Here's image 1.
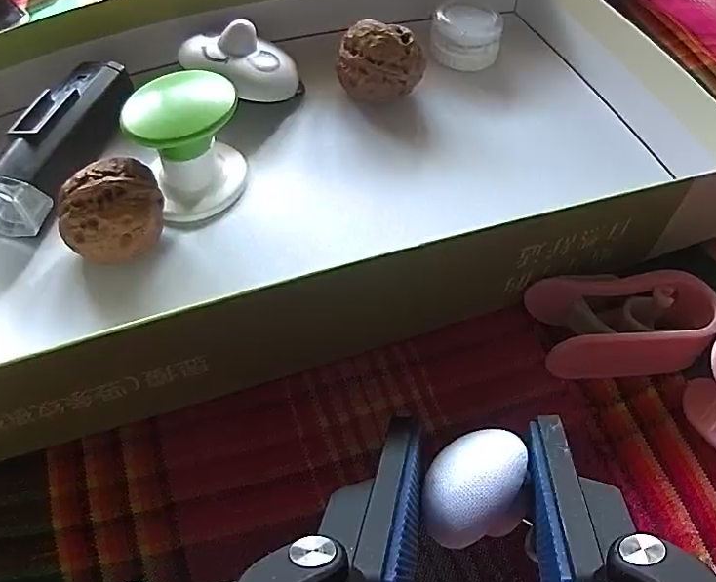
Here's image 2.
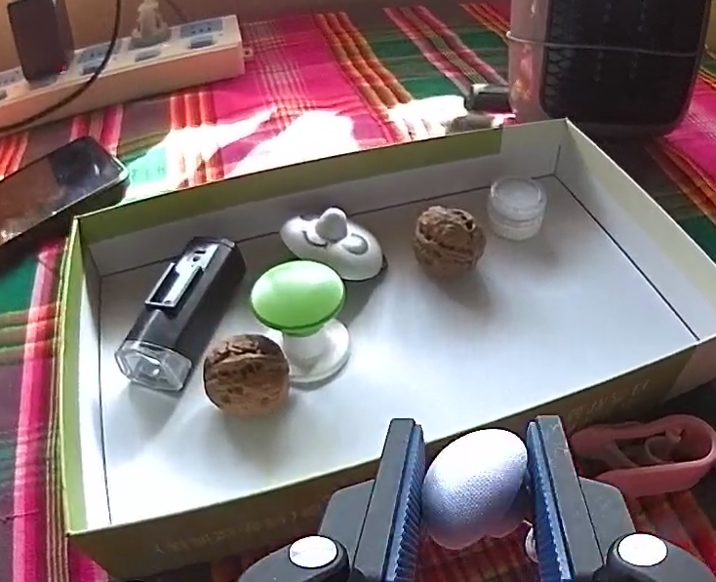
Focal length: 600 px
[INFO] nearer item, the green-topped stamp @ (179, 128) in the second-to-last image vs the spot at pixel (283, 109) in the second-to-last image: The green-topped stamp @ (179, 128) in the second-to-last image.
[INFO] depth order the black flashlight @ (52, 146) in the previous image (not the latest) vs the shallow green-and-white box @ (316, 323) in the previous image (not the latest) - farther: The black flashlight.
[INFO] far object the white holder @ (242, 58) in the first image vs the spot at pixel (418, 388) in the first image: The white holder @ (242, 58) in the first image.
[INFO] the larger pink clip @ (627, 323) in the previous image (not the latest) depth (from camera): 14 centimeters.
